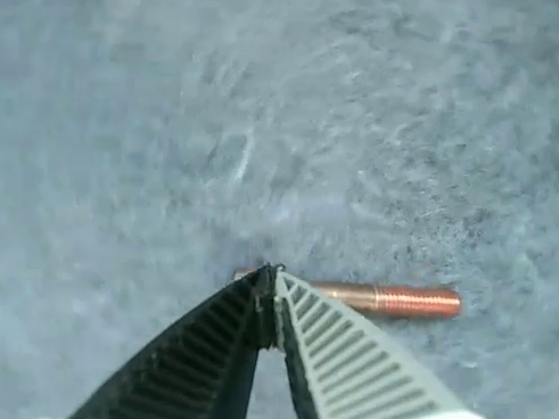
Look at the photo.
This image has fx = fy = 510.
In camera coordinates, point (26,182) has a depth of 17 centimeters.
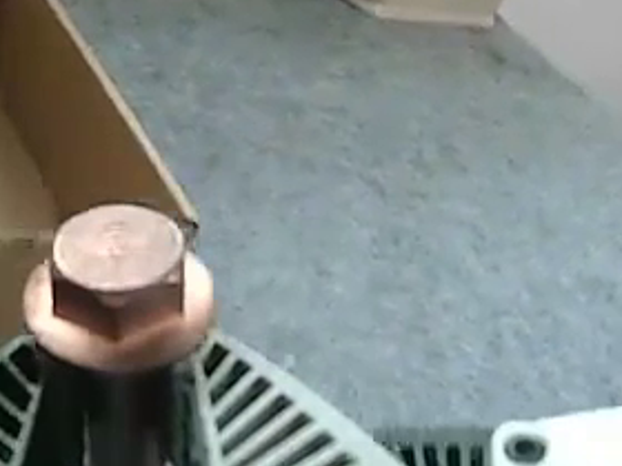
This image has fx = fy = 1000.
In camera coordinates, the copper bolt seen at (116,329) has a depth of 10 centimeters.
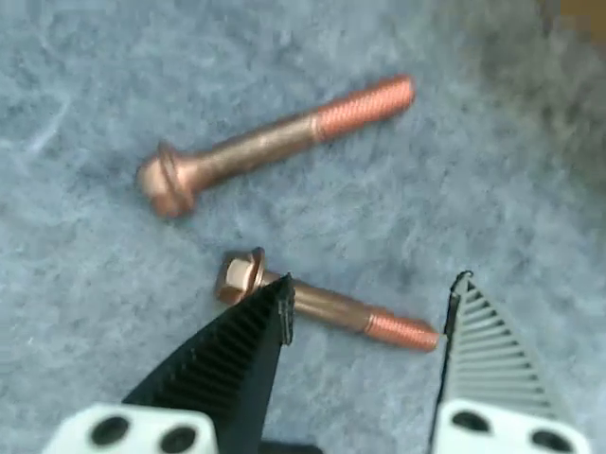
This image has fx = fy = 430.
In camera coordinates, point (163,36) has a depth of 11 centimeters.
